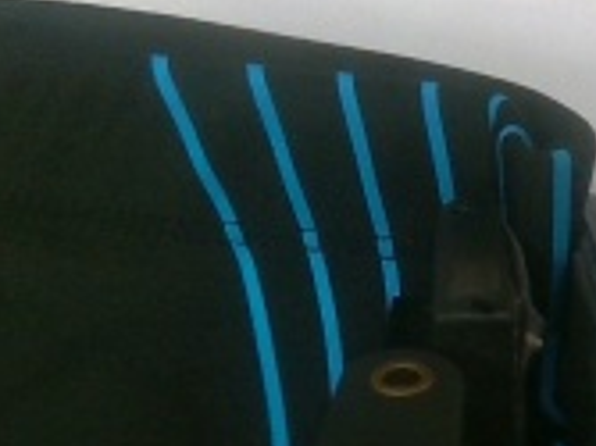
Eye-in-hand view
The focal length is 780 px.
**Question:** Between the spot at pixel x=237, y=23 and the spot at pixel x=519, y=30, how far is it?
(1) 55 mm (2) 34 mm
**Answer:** 1

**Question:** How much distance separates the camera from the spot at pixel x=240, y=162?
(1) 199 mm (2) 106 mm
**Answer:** 2

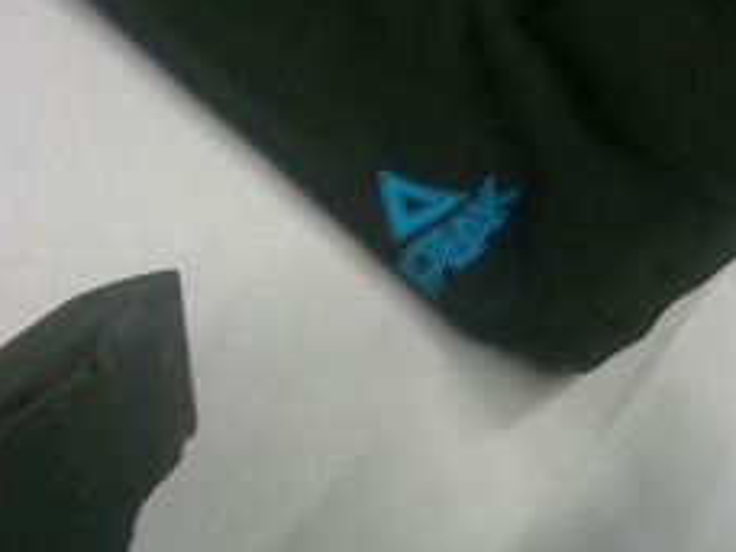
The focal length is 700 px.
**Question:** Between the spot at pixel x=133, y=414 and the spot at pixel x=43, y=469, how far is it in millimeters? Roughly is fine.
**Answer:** 14 mm.

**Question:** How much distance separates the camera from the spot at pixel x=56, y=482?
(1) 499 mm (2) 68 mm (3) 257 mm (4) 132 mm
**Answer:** 2

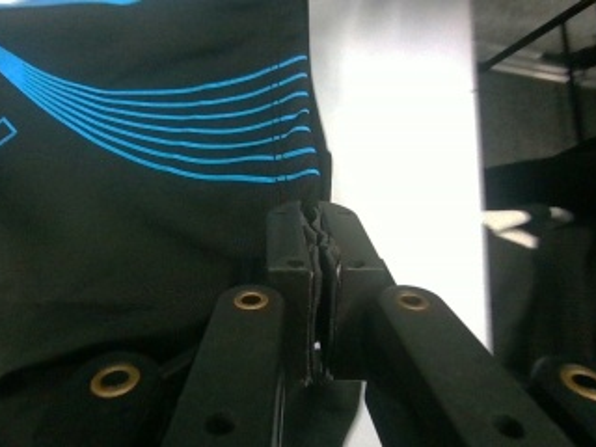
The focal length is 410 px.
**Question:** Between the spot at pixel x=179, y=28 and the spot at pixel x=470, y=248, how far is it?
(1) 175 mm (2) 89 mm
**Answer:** 1

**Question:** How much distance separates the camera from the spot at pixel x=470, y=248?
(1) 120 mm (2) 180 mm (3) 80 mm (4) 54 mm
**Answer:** 2

